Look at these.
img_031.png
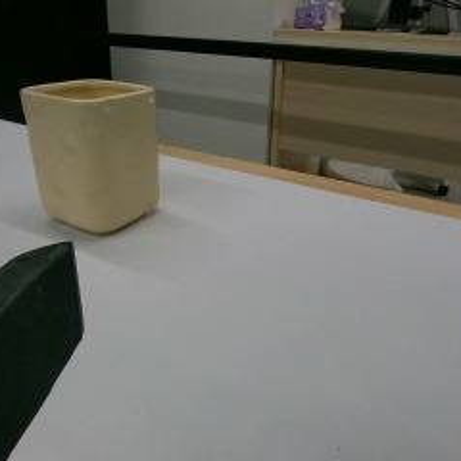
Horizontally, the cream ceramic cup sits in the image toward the left.
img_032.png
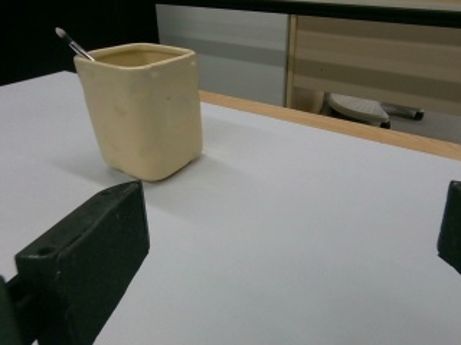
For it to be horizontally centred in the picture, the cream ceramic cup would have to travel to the right.
